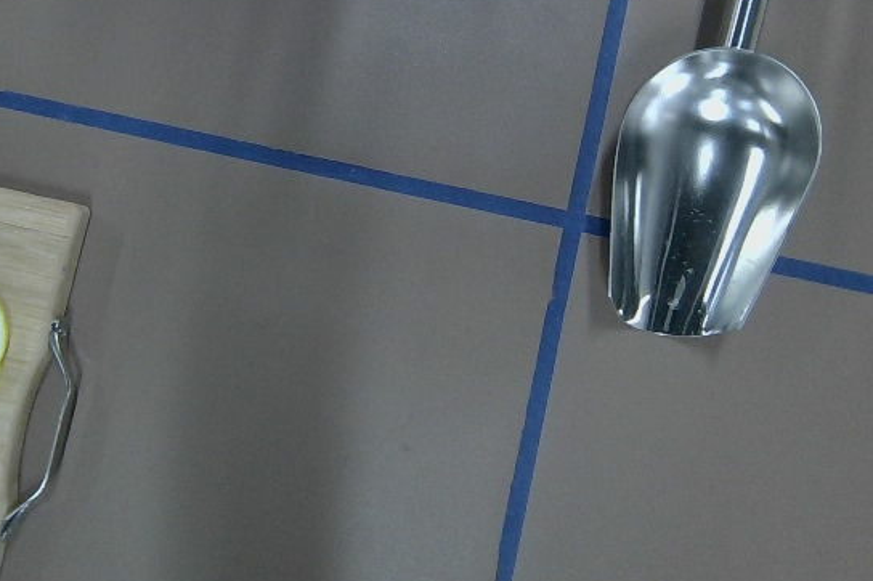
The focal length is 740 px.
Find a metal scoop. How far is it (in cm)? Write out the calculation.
Position in the image: (718, 150)
Edge pixels: (661, 71), (820, 145)
Size in pixels = sqrt((820 - 661)^2 + (145 - 71)^2) = 175 px
True size ≈ 8.3 cm
Depth = focal length * true size / size in pixels = 740 * 8.3 / 175 = 35.1 cm
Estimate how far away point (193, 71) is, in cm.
41.7
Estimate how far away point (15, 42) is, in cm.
42.2
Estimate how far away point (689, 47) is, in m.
0.410
